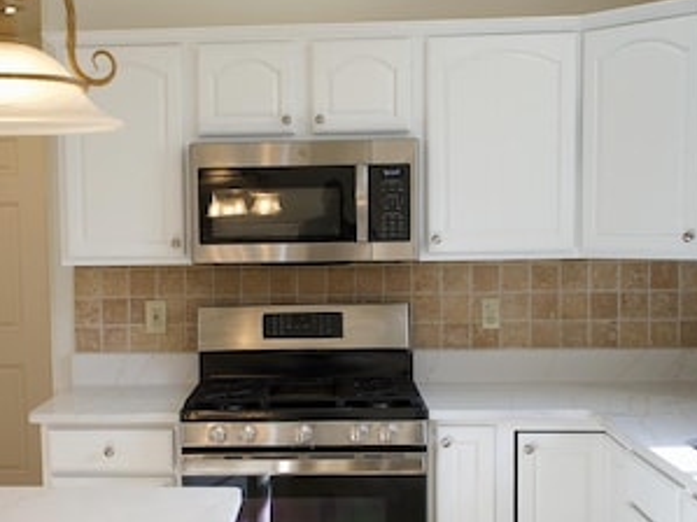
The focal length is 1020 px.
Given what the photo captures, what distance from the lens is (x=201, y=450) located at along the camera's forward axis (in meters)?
2.91

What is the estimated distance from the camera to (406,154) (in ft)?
10.3

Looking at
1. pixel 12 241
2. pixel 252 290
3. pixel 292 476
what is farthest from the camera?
pixel 12 241

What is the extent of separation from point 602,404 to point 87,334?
1705mm

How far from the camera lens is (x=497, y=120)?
10.6ft

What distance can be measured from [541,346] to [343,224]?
2.89 ft

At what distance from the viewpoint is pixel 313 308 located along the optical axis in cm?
341

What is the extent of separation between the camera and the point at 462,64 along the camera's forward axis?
3211 millimetres

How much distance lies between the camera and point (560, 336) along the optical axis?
3.55m

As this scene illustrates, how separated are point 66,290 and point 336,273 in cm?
94

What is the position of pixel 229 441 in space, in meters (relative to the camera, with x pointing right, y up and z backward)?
(-0.34, -0.52, -2.91)

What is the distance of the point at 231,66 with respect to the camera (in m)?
3.16

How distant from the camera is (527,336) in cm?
355

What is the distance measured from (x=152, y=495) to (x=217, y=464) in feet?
3.13

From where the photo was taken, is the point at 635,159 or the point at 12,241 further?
the point at 12,241

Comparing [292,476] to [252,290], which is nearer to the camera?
[292,476]

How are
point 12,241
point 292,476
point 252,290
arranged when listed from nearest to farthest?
point 292,476
point 252,290
point 12,241

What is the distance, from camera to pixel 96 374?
3452mm

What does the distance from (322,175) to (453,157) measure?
41cm

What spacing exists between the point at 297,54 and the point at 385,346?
993 mm

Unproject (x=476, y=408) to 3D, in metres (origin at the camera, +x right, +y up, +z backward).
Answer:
(0.37, -0.44, -3.02)

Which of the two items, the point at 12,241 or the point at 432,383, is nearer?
the point at 432,383

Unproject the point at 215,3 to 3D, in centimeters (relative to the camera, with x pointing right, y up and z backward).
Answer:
(-46, 88, -351)
